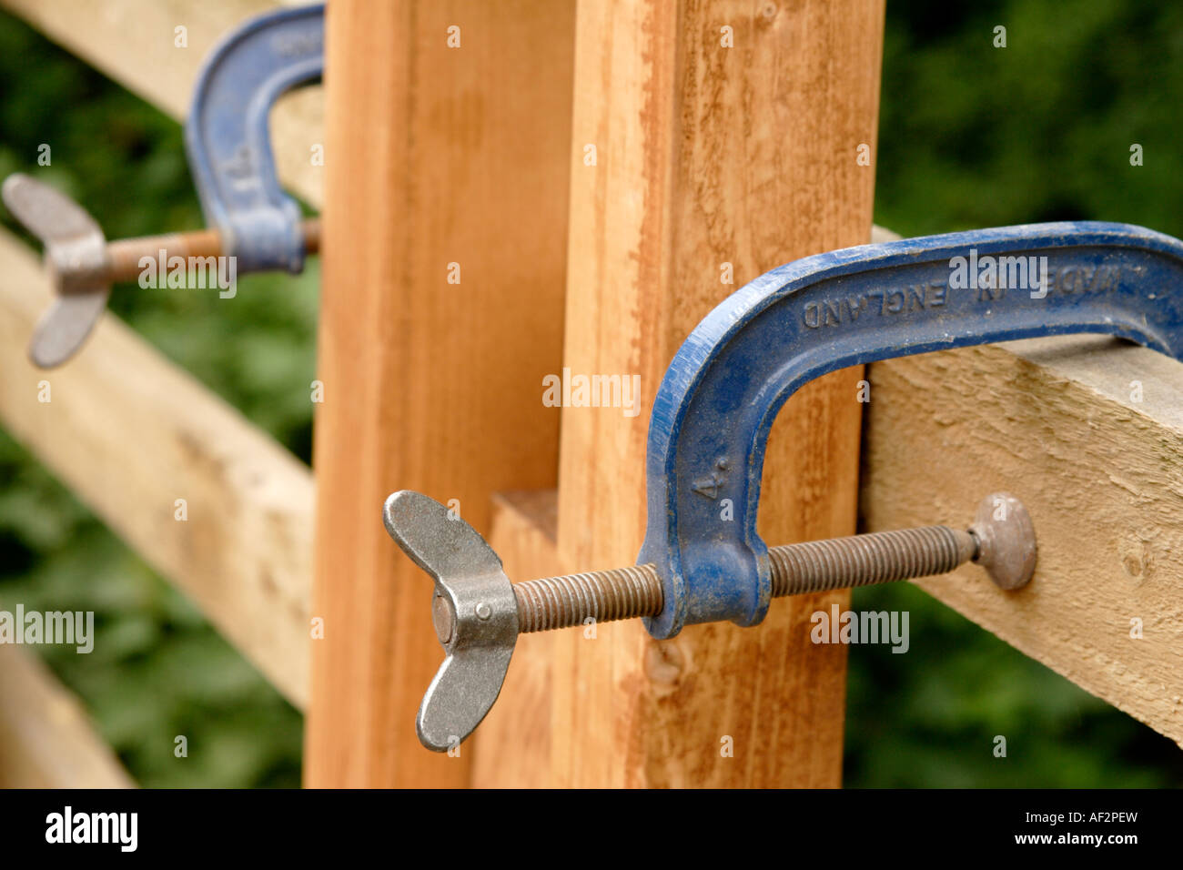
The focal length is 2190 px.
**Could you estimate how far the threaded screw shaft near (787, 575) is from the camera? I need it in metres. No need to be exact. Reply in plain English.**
The threaded screw shaft near (787, 575) is at a depth of 0.53 m.

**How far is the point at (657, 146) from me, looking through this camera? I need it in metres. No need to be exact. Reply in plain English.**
Relative to the camera, the point at (657, 146) sits at a depth of 0.54 m.

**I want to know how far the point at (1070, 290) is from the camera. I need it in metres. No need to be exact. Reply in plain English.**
The point at (1070, 290) has a depth from the camera of 0.55 m.

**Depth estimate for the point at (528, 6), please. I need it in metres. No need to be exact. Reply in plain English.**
The distance from the camera to the point at (528, 6) is 0.66 m.

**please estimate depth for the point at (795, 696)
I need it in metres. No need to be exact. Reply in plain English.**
The distance between the lens and the point at (795, 696) is 0.59 m.

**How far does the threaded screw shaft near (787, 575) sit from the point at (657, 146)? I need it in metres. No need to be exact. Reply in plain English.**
Measured point to point, the point at (657, 146) and the threaded screw shaft near (787, 575) are 0.11 m apart.

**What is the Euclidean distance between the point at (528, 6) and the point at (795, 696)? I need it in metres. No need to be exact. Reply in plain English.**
The segment joining the point at (528, 6) and the point at (795, 696) has a length of 0.22 m.

